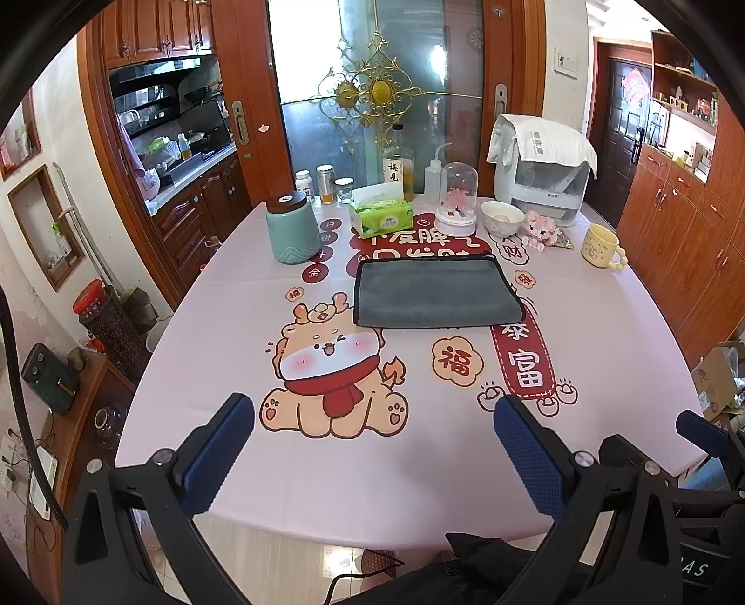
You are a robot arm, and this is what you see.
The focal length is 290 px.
### Work out whether the white appliance at pixel (543,177) or the pink printed tablecloth at pixel (233,326) is the more distant one.
The white appliance

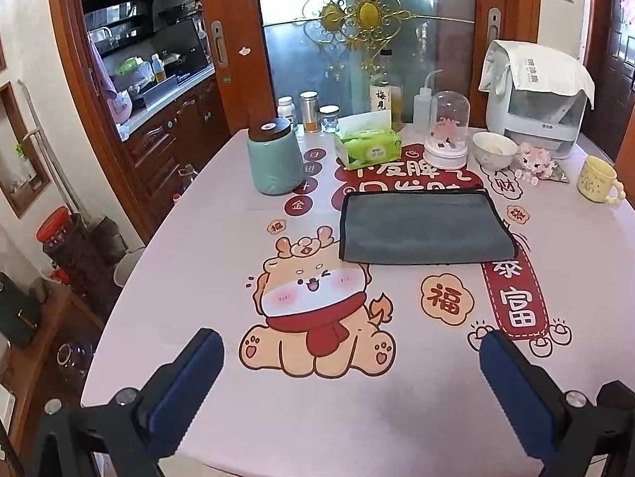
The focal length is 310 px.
### Work out whether the canister at pixel (274,157) or the desk at pixel (400,416) is the more distant one.
The canister

